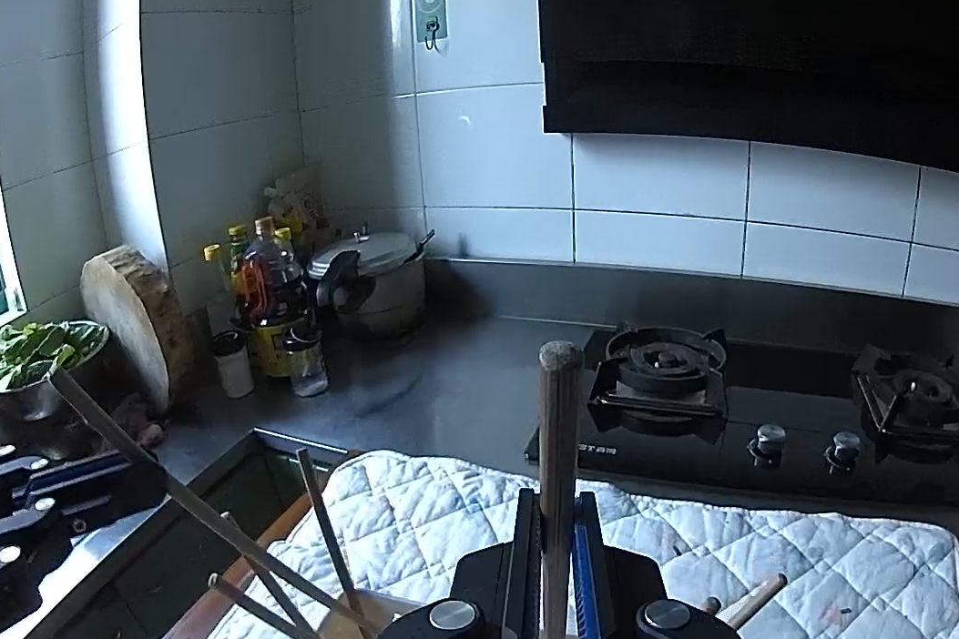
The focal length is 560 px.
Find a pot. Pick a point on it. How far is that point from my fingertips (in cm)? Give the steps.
Where the fingertips would meet: at (552, 522), depth ≈ 12.9 cm
Pot: at (370, 276), depth ≈ 98.4 cm
Forward = object depth - fingertip depth = 98.4 - 12.9 = 85.5 cm
Right of the fingertips ≈ -32.6 cm
Down from the fingertips ≈ -20.4 cm
Distance = √(forward² + right² + down²) = √(85.5² + (-32.6)² + (-20.4)²) = 93.8 cm
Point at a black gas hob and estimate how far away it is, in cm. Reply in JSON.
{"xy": [678, 407], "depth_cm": 80.1}
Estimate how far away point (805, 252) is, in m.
0.950
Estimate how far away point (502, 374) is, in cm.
94.6
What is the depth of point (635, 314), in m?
1.083
